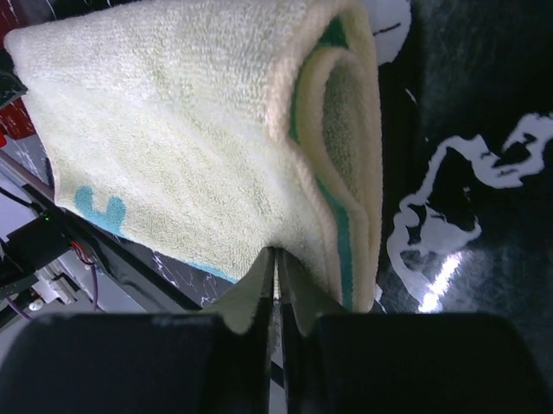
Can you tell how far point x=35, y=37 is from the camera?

15.8 centimetres

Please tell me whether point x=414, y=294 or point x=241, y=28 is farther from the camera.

Point x=414, y=294

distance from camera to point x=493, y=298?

10.4 centimetres

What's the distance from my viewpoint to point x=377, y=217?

10.4 centimetres

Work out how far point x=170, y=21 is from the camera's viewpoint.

9.3 centimetres

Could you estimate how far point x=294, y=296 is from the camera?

9.0 centimetres

